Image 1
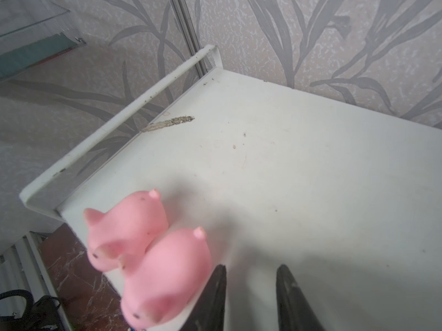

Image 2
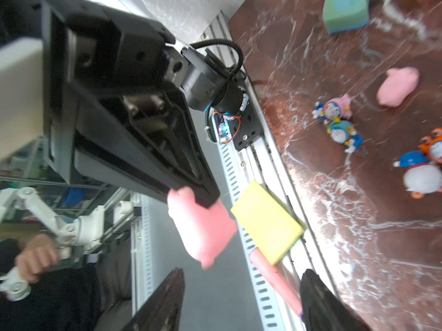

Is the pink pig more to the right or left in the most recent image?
right
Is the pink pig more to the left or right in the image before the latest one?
left
